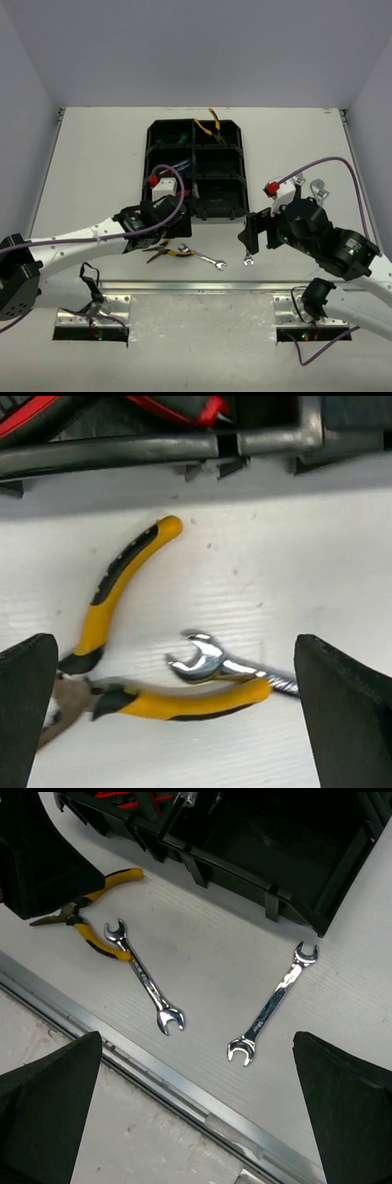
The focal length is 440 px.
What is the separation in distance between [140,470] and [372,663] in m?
0.18

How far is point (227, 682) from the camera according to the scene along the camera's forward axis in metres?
0.25

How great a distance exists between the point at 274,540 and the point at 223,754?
0.13m

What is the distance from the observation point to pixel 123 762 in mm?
241

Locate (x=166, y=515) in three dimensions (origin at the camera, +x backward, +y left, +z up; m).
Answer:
(-0.229, 0.015, 0.040)

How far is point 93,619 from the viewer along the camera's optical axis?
22.0 cm

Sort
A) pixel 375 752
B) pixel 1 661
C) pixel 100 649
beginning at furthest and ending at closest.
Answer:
pixel 100 649
pixel 1 661
pixel 375 752

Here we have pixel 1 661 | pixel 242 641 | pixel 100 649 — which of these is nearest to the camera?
pixel 1 661

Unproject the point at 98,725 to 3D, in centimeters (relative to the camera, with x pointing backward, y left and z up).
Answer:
(-23.5, 5.3, -7.2)

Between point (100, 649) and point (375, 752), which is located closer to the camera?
point (375, 752)

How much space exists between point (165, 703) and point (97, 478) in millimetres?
120

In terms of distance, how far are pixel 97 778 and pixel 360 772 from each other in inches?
7.22

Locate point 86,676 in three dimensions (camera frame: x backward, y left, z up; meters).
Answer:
(-0.228, 0.057, -0.044)

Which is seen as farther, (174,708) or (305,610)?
(305,610)

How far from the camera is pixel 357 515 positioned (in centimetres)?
25.3

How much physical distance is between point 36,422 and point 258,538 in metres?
0.12

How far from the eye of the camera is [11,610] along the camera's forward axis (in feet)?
0.72

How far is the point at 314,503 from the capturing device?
0.25 metres

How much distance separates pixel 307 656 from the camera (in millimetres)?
135

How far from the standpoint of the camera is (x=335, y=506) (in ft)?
0.82

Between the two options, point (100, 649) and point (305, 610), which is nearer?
point (100, 649)

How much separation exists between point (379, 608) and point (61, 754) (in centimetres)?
20.1

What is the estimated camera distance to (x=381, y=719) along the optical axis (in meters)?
0.08
